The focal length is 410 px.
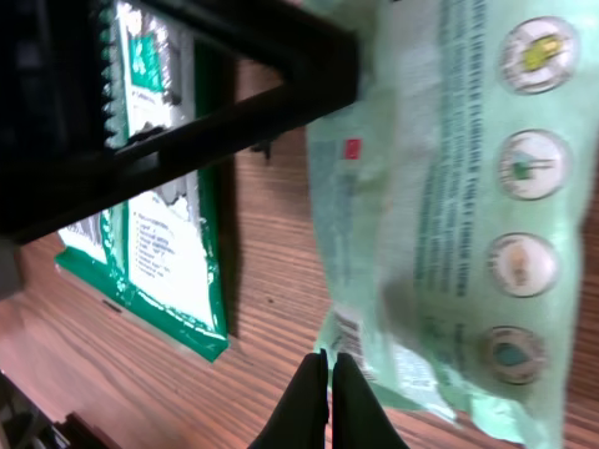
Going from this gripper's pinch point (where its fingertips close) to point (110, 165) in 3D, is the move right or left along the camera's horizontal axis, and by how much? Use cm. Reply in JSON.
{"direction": "left", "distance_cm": 4.3}

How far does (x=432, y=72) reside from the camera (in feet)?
0.305

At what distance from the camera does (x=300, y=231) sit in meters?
0.154

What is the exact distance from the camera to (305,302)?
164 millimetres

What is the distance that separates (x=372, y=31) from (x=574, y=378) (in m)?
0.106

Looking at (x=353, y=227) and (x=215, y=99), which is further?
(x=215, y=99)

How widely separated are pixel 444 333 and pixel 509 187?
0.139ft

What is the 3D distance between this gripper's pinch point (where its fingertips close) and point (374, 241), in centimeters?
3.9

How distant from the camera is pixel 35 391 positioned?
553mm

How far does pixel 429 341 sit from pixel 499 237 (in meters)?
0.035

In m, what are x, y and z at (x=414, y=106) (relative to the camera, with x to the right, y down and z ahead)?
(0.028, -0.029, 0.097)

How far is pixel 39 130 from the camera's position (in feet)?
0.236

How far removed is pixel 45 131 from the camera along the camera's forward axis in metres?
0.073

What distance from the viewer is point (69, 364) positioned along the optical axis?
1.353ft

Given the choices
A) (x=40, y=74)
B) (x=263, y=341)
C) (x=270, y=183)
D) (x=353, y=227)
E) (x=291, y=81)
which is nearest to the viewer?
(x=40, y=74)

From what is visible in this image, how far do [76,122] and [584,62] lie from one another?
99 millimetres

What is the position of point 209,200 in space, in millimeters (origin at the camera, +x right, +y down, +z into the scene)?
(-37, -10, 171)

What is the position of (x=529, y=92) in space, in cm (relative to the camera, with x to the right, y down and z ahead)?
(5.0, -2.8, 8.3)

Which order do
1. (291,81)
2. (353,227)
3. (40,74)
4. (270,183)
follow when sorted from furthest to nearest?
(270,183) → (353,227) → (291,81) → (40,74)

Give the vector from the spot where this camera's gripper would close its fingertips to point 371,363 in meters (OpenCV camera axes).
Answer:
(0.016, 0.009, 0.032)

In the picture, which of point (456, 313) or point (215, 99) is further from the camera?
point (215, 99)

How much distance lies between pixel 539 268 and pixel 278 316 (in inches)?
4.41

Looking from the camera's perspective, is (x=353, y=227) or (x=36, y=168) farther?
(x=353, y=227)

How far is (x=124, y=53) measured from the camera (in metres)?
0.179

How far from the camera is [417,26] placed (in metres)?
0.092

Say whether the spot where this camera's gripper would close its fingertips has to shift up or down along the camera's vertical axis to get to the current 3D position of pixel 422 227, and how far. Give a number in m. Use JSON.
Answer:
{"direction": "up", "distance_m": 0.034}
